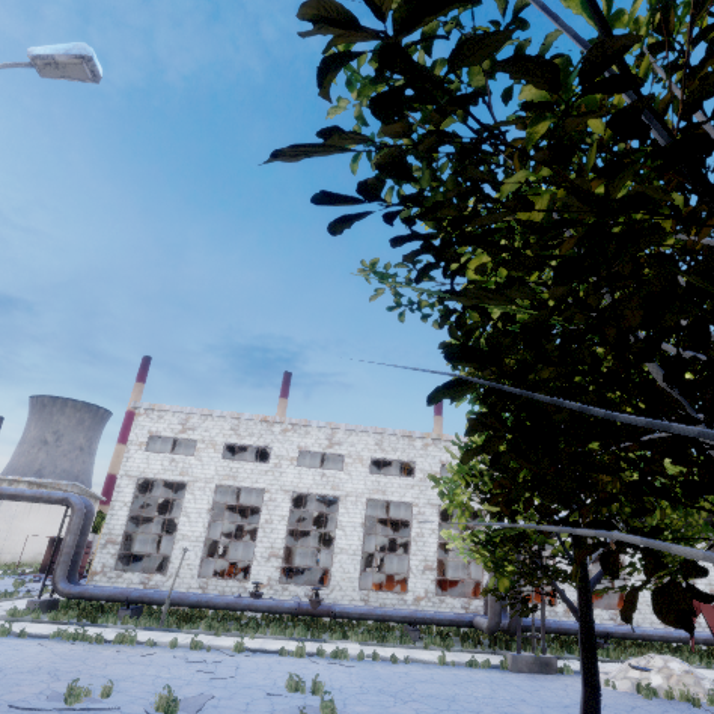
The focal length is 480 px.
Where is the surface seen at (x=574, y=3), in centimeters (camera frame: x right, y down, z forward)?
(106, -169, 231)

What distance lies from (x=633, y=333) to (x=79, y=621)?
25780 millimetres

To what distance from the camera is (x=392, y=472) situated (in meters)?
43.4

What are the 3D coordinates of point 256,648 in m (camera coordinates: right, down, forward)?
(-3.60, 10.70, 17.59)

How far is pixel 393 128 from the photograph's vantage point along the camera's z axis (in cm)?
136

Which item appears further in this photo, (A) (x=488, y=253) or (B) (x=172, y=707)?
(B) (x=172, y=707)

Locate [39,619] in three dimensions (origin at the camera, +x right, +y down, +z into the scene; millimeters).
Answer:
(-12895, 10823, 20427)

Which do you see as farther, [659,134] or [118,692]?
[118,692]

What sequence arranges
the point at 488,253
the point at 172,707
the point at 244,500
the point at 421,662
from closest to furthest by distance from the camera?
1. the point at 488,253
2. the point at 172,707
3. the point at 421,662
4. the point at 244,500

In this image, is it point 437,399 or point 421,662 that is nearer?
point 437,399

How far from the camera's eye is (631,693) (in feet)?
49.5

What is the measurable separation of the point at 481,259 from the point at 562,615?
30596mm

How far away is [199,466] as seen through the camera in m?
29.5

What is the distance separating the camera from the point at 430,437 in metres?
30.5

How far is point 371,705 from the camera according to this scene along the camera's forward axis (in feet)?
39.7

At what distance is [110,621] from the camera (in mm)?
20668

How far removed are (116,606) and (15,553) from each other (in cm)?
3246

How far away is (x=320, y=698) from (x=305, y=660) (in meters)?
4.73

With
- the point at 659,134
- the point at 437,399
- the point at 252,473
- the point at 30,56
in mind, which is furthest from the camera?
the point at 252,473

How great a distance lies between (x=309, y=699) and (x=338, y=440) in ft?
60.7

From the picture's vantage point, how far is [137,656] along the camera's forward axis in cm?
1586

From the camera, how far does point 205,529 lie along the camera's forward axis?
28.1 m

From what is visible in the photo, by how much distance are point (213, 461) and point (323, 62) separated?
3057cm
